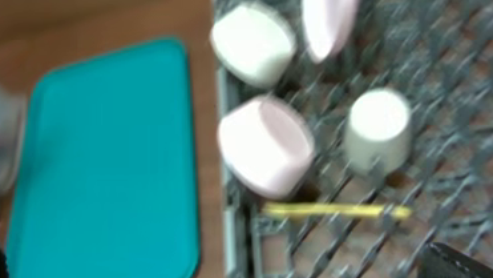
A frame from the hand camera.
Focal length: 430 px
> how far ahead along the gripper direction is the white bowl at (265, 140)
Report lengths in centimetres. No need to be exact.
approximately 33 centimetres
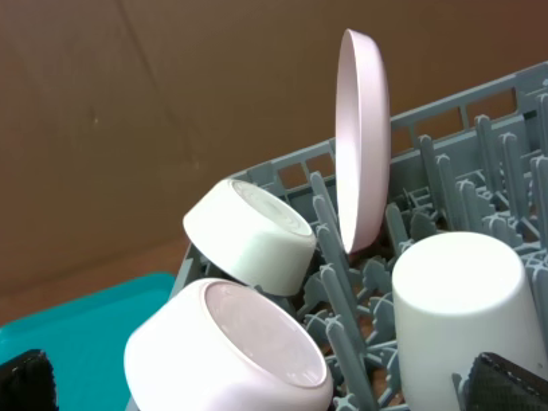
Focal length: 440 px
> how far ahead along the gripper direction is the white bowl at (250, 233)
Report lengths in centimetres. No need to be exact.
approximately 22 centimetres
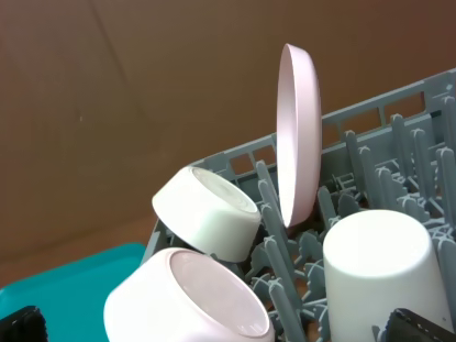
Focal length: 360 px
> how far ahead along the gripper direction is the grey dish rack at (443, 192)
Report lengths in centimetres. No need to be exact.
approximately 22 centimetres
